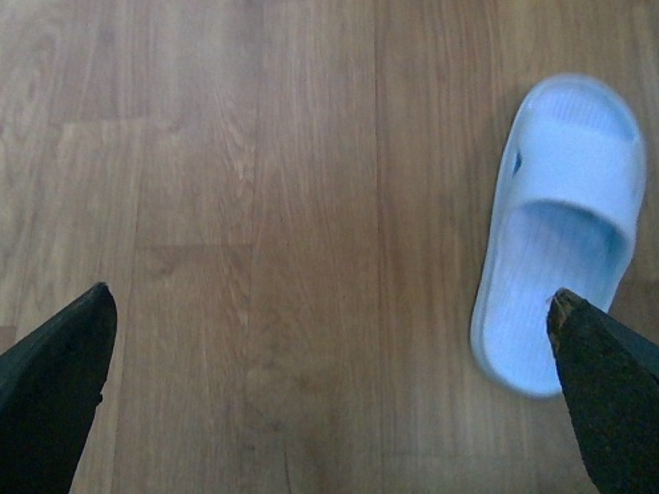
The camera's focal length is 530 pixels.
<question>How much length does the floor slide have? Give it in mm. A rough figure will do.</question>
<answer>252</answer>
